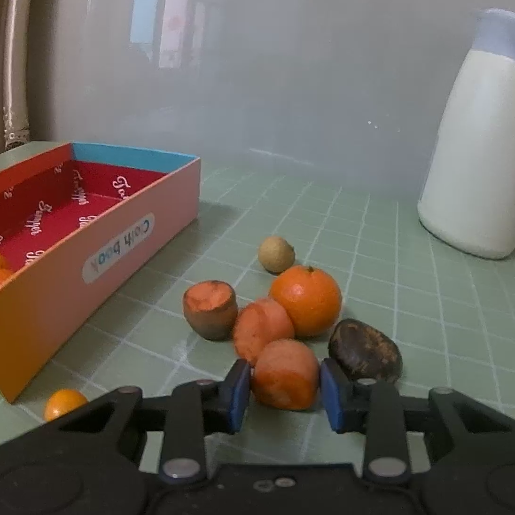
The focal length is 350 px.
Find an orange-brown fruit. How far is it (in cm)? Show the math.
Position in the image: (284, 376)
Edges: (277, 408), (295, 340)
Apparent size = sqrt((295 - 277)^2 + (408 - 340)^2) = 70 px
Real size ≈ 3.0 cm
Depth = focal length * real size / apparent size = 350 * 3.0 / 70 = 15.0 cm
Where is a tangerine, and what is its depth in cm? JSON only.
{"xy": [308, 293], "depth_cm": 19.3}
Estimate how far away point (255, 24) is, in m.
0.39
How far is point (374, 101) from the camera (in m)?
0.41
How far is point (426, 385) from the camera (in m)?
0.19
